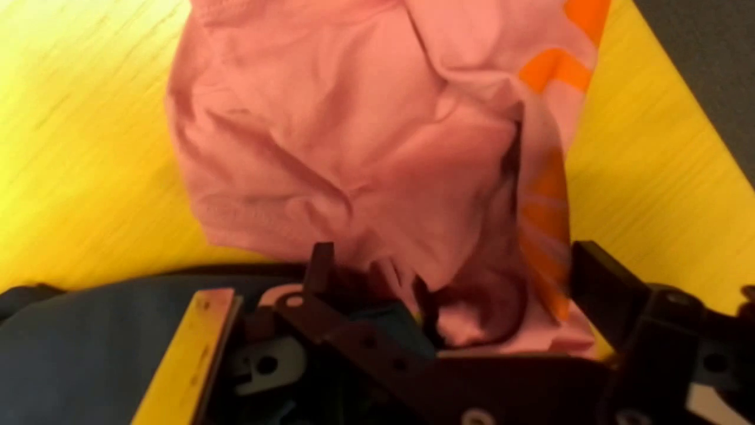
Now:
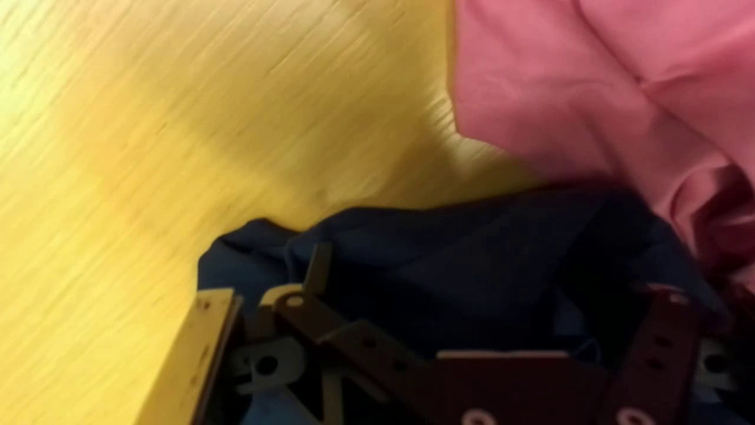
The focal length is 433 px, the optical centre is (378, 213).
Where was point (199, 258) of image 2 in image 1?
out of view
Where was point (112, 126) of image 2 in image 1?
out of view
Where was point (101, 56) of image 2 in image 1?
out of view
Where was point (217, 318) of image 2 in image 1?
on the gripper
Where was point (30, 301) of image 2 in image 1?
out of view
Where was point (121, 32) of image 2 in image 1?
out of view
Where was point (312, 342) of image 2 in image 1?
on the gripper
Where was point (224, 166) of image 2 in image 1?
out of view
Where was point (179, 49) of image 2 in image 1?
out of view
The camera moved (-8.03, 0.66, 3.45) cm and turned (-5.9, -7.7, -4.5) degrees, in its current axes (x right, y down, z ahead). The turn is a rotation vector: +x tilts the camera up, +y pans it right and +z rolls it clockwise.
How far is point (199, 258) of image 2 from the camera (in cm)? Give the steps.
Same point in image 1: out of view, so can't triangulate
Estimated depth ≈ 16.9 cm
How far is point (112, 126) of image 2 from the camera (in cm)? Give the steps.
Same point in image 1: out of view, so can't triangulate
Estimated depth ≈ 15.7 cm
